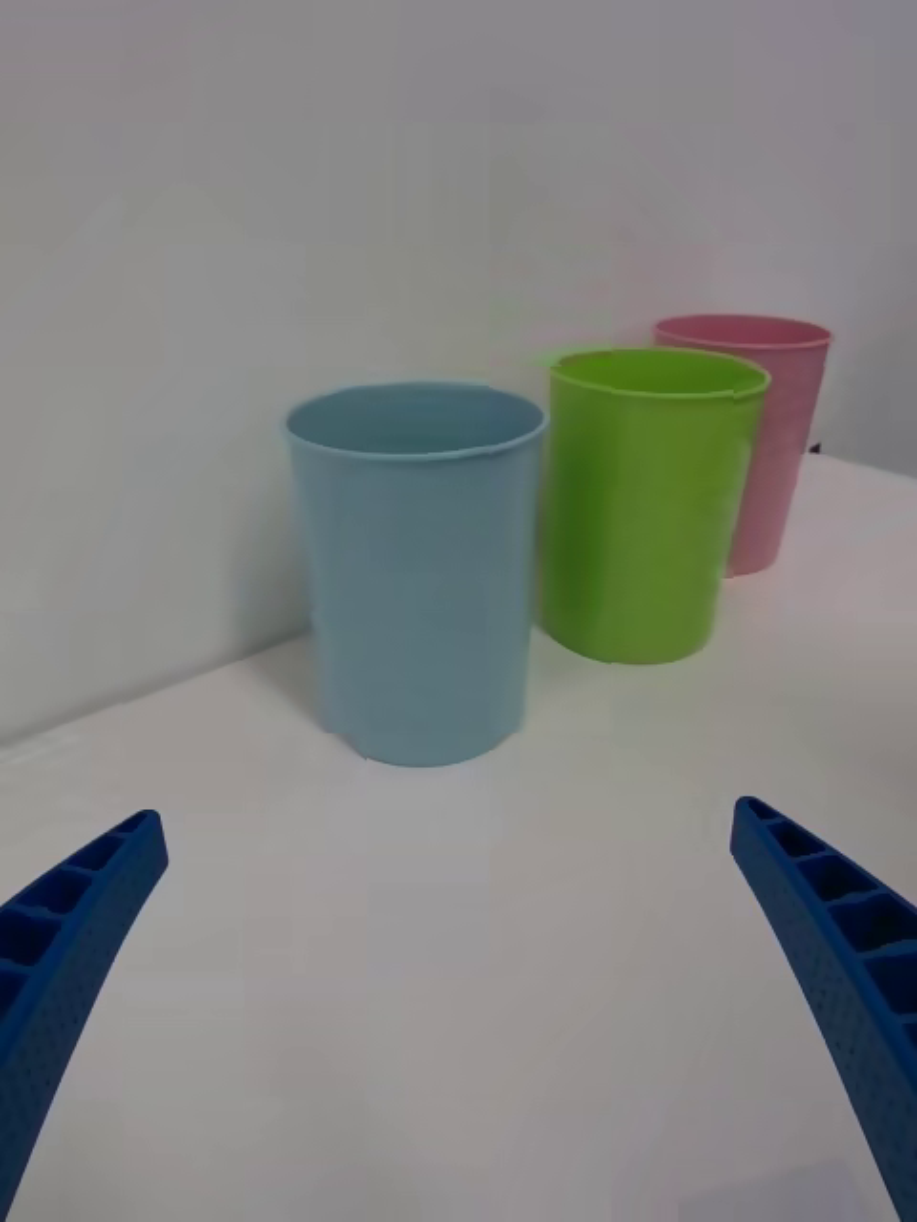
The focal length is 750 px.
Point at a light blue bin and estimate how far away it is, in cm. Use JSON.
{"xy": [417, 573], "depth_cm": 43.1}
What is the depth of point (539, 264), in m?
0.65
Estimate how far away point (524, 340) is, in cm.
67.4
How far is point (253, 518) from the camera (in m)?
0.59
